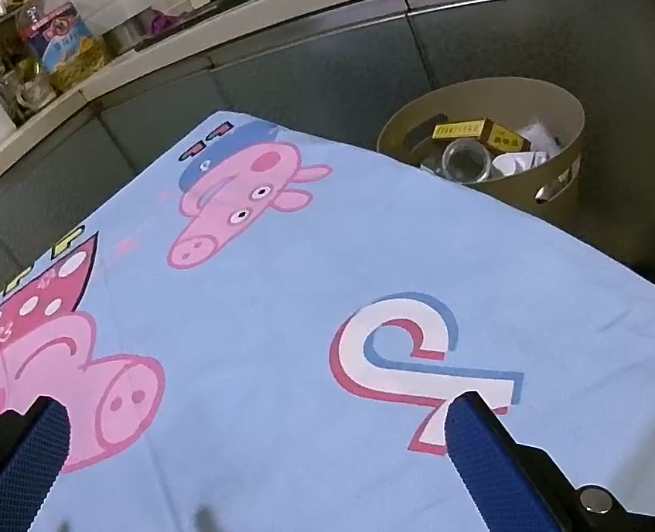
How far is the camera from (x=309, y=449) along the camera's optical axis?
234 mm

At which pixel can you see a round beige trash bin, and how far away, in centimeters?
[554,189], 37.4 centimeters

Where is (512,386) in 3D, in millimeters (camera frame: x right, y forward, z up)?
(94, 221, -59)

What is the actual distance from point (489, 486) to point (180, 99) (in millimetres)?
896

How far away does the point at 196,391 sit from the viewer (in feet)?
0.935

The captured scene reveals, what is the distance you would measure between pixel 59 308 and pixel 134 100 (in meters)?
0.629

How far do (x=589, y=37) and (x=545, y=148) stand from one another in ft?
0.624

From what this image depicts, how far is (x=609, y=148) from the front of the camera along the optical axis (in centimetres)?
54.9

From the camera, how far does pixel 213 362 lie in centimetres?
29.9

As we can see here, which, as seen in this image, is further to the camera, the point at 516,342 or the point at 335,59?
the point at 335,59

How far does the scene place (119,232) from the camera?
487 mm

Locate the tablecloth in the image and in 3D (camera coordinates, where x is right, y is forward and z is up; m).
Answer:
(291, 270), at (-0.025, 0.336, -0.003)

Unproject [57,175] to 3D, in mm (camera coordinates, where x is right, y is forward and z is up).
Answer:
(-577, 900, 202)

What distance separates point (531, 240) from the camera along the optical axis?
27.3 centimetres

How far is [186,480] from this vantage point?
0.788 ft

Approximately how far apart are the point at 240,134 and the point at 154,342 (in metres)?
0.296

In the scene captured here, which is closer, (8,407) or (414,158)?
(8,407)

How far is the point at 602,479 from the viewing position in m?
0.171

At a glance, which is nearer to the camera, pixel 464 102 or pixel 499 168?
pixel 499 168
